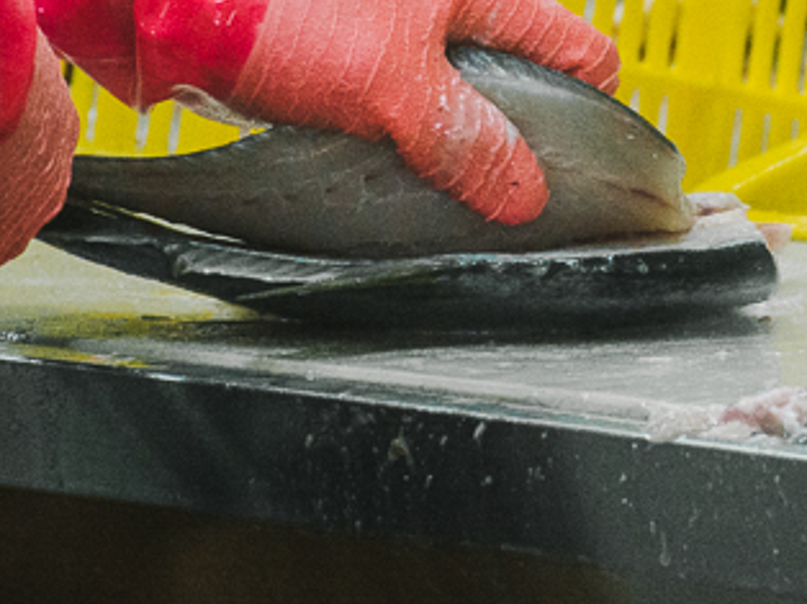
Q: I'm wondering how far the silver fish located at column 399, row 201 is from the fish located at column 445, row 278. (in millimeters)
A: approximately 32 millimetres
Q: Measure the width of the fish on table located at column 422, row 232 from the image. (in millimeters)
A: approximately 96 millimetres
